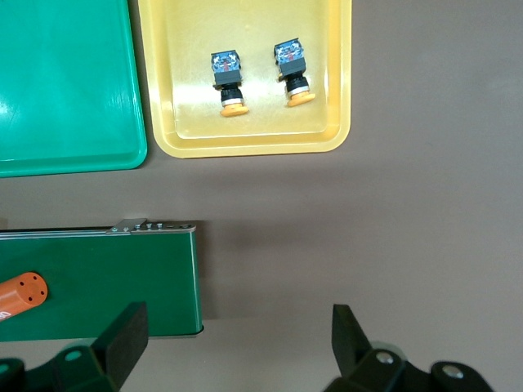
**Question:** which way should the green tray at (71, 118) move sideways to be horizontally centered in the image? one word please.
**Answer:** Right.

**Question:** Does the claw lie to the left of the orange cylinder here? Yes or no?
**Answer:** No.

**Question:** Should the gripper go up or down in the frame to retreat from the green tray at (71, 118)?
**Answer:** Down.

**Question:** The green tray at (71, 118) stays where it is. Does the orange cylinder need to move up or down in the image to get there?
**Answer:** Up.

